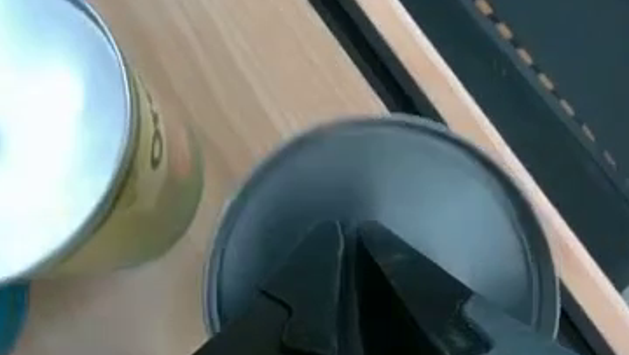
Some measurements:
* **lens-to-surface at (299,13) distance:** 22 cm
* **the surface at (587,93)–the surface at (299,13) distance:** 96 cm
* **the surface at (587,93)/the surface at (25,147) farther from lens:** The surface at (587,93)
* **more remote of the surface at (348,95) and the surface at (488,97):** The surface at (488,97)
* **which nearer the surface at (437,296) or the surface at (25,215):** The surface at (437,296)
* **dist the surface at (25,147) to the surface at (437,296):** 9 cm
